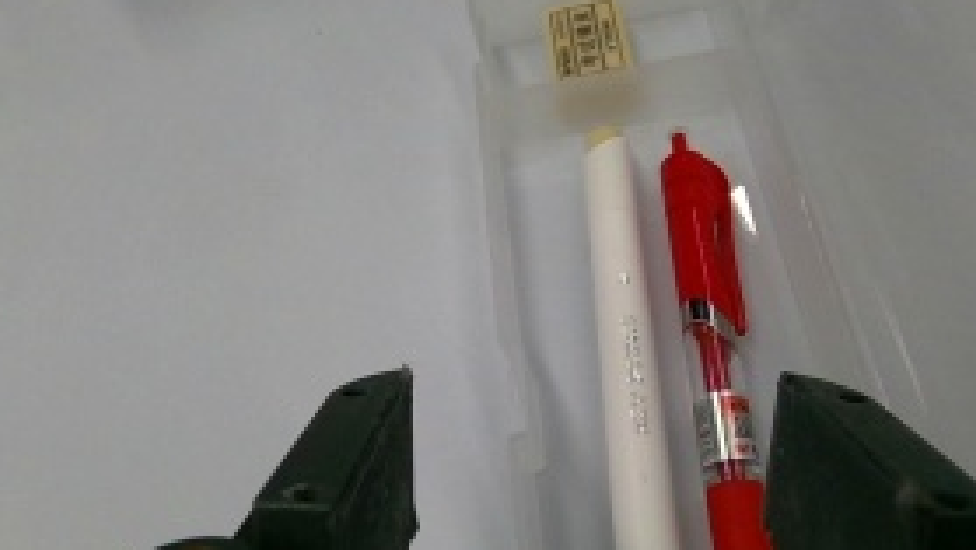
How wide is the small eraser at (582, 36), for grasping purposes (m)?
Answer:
0.020 m
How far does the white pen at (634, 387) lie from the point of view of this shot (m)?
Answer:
0.162 m
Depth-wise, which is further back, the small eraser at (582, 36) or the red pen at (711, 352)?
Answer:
the small eraser
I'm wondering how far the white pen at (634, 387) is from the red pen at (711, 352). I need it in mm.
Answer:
19 mm
